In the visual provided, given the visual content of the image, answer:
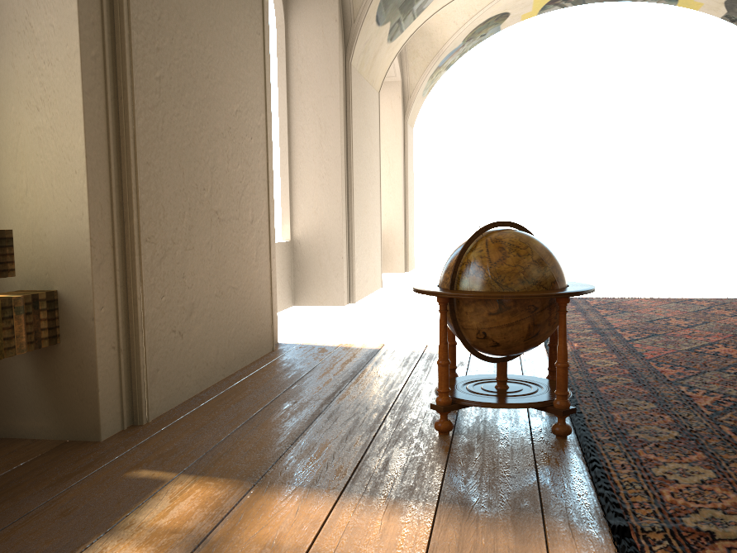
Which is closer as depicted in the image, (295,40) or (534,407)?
(534,407)

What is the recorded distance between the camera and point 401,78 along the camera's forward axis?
19981mm

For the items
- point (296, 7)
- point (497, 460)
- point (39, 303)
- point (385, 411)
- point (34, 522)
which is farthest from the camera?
point (296, 7)

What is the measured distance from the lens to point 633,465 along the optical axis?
4.19 meters

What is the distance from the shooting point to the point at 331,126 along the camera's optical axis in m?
12.5

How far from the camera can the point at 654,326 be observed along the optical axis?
375 inches

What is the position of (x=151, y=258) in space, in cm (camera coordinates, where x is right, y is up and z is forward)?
(-162, 14, 548)

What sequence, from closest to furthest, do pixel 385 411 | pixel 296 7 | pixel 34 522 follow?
pixel 34 522 < pixel 385 411 < pixel 296 7

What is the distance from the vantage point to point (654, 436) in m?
4.76

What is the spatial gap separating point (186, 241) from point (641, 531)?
165 inches

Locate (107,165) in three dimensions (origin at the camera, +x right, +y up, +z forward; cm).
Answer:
(-179, 76, 506)

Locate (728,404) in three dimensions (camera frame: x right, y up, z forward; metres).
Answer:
(2.74, -0.98, 5.55)

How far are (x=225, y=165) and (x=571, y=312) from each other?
626 centimetres

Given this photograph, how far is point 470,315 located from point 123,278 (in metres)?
2.47

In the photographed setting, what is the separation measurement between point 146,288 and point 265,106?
11.3 feet

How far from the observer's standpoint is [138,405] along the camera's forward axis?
5.32m

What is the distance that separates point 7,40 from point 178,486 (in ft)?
10.2

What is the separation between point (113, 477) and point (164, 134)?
8.87 ft

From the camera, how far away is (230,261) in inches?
278

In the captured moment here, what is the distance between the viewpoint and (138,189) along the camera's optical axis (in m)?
5.27

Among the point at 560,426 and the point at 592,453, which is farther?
the point at 560,426

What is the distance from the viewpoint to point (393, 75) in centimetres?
1991

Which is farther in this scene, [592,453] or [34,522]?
[592,453]
